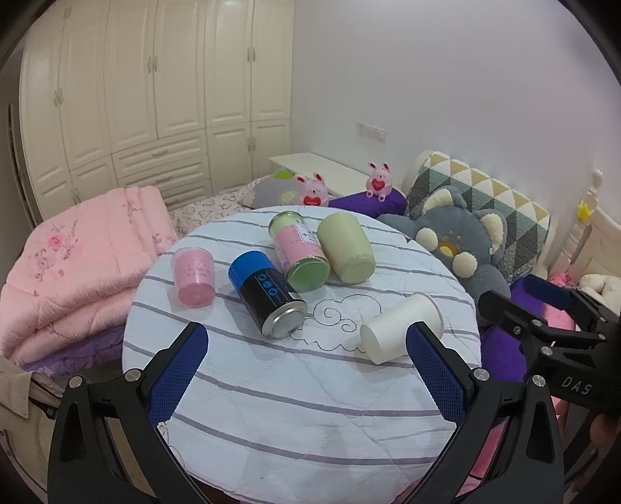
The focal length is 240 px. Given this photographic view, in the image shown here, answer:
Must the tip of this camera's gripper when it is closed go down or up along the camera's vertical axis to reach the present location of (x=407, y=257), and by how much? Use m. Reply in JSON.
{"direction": "up", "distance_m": 0.031}

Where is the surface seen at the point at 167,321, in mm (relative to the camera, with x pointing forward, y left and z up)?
(285, 192, -93)

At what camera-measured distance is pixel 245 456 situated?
6.42 inches

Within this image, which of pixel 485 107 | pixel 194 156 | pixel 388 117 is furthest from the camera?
pixel 194 156

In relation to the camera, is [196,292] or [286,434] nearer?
[286,434]

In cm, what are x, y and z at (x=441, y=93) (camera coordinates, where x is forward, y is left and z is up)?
(84.0, -67.7, 80.5)

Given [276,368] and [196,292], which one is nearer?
[276,368]

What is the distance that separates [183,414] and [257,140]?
6.894 ft

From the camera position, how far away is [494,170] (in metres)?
0.79

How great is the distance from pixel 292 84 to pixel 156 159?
51.45 inches

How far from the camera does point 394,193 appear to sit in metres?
1.00

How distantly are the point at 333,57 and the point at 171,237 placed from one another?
61.98 inches

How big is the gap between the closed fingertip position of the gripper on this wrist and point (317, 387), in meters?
0.15

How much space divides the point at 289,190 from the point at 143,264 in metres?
0.84

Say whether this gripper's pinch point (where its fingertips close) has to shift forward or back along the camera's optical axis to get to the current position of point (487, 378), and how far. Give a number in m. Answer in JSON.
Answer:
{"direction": "back", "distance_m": 0.072}

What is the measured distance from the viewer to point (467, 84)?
706 mm

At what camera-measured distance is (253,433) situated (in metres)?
0.19

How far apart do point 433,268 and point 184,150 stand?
187.7 cm

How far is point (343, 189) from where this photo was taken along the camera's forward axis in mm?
1279

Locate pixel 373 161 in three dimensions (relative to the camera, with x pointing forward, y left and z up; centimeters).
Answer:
(139.6, -43.4, 59.5)

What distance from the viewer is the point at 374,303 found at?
1.108 ft

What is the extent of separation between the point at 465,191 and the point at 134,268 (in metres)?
1.26

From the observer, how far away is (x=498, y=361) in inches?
15.30

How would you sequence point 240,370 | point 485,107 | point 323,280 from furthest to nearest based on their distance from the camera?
point 485,107
point 323,280
point 240,370

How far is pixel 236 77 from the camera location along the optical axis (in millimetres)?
1457

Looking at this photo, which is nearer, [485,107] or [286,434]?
[286,434]

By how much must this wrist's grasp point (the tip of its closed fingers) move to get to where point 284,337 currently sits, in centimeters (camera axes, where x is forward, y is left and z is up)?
(15.7, 2.6, -6.9)
